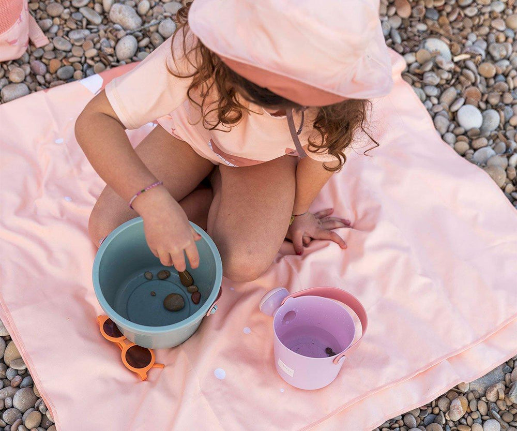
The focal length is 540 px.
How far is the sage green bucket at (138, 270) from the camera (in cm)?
123.1
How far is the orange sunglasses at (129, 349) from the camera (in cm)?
122.7
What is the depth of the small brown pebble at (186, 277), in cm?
128.5
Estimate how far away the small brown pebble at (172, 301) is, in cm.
126.5
